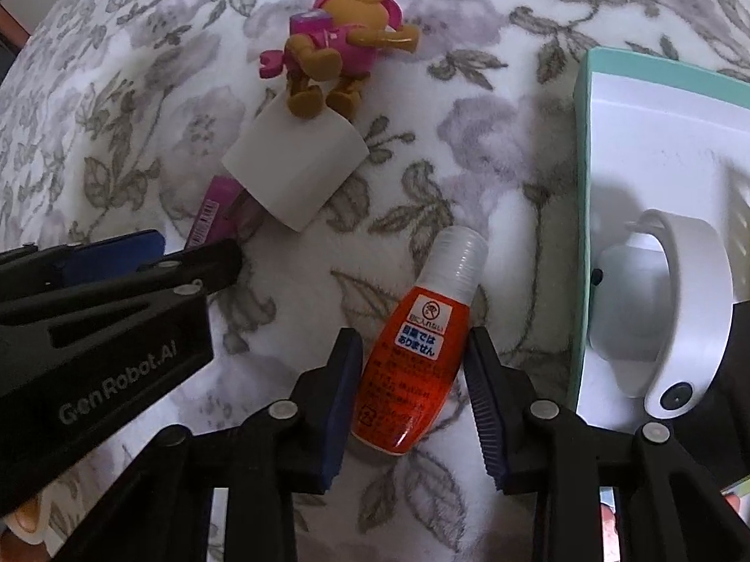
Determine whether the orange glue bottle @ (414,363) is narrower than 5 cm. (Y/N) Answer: Y
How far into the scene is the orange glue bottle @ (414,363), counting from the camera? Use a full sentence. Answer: From the viewpoint of this photo, the orange glue bottle @ (414,363) is 10.9 cm away.
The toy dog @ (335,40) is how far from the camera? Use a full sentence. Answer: Relative to the camera, the toy dog @ (335,40) sits at a depth of 12.1 cm.
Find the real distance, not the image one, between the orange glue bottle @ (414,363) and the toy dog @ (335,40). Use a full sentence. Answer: Going straight from the orange glue bottle @ (414,363) to the toy dog @ (335,40) covers 11.3 cm.
